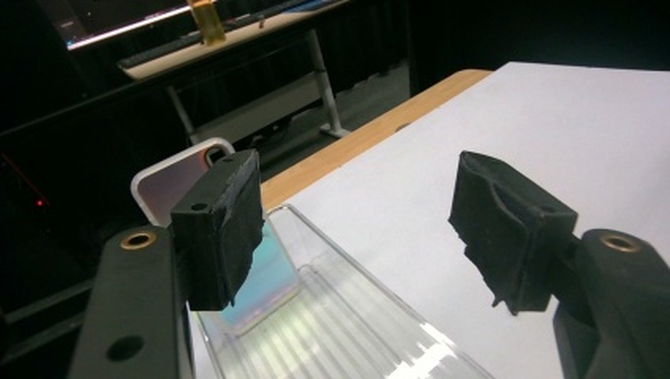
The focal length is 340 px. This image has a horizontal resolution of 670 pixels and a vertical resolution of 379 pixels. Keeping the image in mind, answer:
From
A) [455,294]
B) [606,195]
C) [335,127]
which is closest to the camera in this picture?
[455,294]

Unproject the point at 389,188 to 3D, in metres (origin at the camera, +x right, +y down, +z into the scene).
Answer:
(0.063, -0.001, 0.396)

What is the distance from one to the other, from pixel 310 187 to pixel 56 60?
123.9cm

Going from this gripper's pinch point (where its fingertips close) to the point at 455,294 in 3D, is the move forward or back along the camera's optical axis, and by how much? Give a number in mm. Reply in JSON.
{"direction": "forward", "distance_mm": 155}

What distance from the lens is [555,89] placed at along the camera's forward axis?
491 mm

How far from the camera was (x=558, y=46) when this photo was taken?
1.000 m

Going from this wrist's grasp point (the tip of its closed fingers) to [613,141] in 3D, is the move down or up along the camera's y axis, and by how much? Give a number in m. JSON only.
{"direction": "up", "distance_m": 0.054}

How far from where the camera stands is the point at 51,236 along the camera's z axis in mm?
1194

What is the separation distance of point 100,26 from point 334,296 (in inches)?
57.95

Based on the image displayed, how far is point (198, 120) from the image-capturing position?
1.811 m

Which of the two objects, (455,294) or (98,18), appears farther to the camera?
(98,18)

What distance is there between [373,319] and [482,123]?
1.062ft

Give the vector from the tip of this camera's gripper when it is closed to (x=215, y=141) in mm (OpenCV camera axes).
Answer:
(-95, -37, 134)

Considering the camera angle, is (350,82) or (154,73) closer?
(154,73)

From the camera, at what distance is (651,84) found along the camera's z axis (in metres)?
0.439

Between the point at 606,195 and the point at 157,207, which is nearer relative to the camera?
the point at 157,207

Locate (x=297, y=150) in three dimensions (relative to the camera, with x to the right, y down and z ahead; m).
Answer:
(-0.216, -0.227, 2.000)

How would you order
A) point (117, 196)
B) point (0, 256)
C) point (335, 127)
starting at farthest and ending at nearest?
point (335, 127) → point (117, 196) → point (0, 256)

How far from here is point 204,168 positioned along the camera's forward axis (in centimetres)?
24.9

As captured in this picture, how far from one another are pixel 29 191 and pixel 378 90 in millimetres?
2034

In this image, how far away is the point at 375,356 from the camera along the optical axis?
0.790 ft

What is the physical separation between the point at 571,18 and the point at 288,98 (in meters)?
1.289

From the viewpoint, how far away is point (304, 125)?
2273 millimetres

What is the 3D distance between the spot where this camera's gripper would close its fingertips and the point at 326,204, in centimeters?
29.0

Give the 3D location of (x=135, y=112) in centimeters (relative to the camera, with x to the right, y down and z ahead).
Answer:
(-88.0, -33.9, 149.9)

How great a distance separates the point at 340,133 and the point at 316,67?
388 millimetres

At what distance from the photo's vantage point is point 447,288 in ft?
0.894
